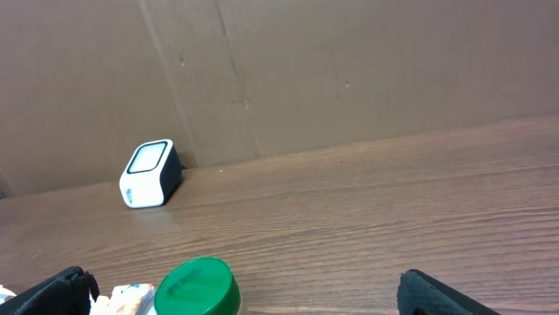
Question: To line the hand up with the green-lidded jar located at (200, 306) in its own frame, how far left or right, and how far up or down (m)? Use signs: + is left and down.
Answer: +0.038, +0.115

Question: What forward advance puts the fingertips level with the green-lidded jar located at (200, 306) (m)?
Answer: 0.093

